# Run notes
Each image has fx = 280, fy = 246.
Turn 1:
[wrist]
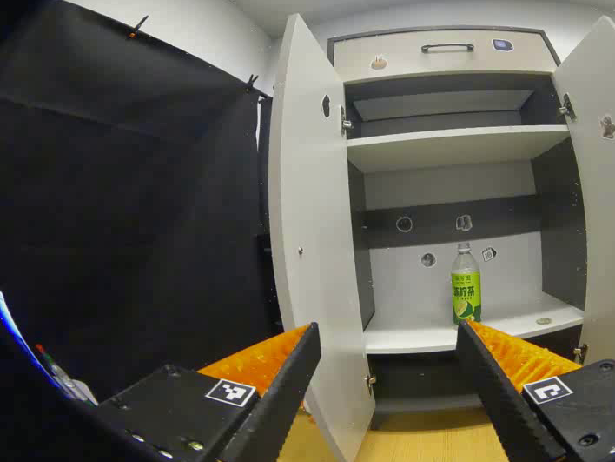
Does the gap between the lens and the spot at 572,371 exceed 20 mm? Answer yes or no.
Yes.
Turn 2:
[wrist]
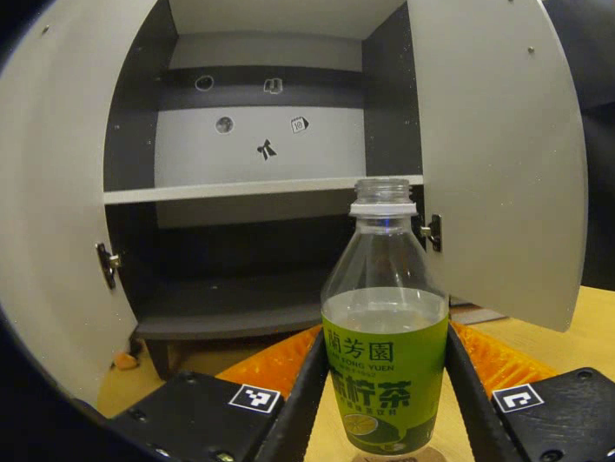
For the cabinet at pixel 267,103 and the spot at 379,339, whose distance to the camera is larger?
The cabinet at pixel 267,103.
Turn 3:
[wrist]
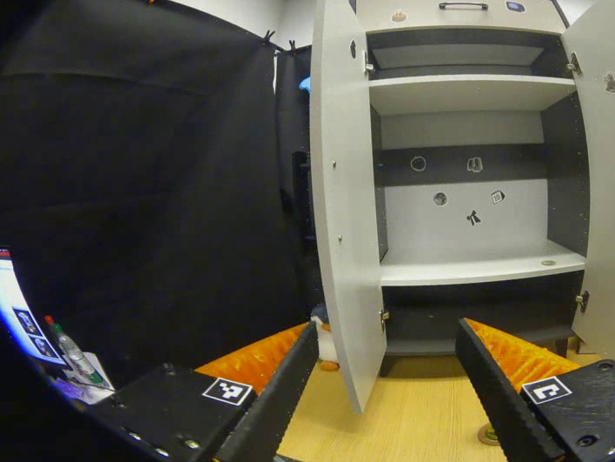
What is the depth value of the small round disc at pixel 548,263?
468 mm.
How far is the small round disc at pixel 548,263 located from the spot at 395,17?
760 mm.
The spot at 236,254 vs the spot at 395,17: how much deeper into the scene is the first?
714 mm.
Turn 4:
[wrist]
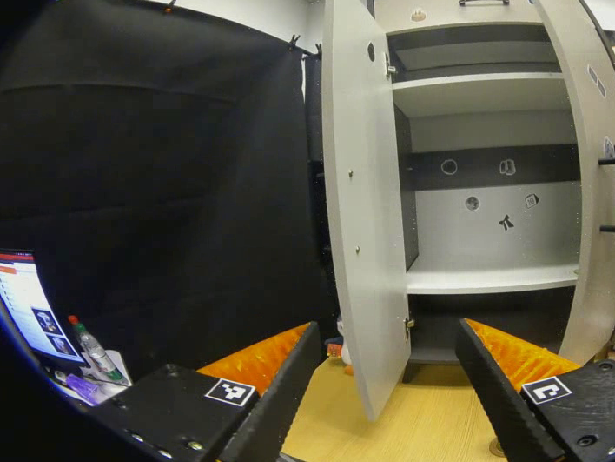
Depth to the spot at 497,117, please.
582 mm.
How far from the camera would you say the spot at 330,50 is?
279 mm.
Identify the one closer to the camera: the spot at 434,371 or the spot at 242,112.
The spot at 434,371.
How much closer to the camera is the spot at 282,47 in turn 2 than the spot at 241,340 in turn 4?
520 mm.
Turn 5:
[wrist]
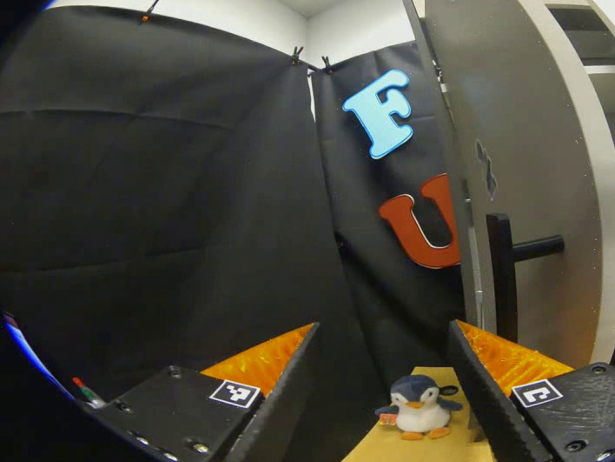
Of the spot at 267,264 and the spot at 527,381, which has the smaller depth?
The spot at 527,381.
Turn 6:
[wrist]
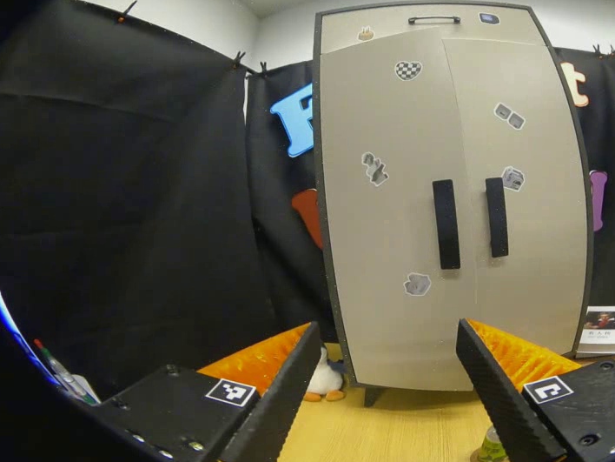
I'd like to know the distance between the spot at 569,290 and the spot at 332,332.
1176 mm.
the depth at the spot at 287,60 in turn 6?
1639 mm.
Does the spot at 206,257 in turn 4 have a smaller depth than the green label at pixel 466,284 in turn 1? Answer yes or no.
No.
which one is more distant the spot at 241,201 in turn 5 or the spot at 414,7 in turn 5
The spot at 241,201 in turn 5.
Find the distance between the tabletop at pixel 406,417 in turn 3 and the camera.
491 mm.
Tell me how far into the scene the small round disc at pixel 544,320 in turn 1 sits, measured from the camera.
433 mm.
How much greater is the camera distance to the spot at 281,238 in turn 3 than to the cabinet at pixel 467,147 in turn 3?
691 mm.
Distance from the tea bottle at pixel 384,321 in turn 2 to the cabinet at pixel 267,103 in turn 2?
648 mm.
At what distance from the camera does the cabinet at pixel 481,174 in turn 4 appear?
652 mm.
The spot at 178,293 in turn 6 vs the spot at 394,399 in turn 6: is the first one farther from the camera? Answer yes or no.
Yes.
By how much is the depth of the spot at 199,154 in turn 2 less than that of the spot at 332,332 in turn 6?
769 mm.
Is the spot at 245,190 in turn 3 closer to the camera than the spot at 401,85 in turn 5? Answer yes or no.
No.
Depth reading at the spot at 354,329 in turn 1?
479 mm.
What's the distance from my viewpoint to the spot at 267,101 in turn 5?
934 mm.
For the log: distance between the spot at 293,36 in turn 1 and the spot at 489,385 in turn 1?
428 mm.
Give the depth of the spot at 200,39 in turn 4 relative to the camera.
786 mm.
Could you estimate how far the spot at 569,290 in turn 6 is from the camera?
357 mm.
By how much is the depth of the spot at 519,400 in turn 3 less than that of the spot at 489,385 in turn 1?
23 mm.
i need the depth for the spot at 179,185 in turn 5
729 mm.
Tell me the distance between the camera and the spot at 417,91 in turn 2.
393 mm.
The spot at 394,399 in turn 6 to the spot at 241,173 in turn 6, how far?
1166 mm.
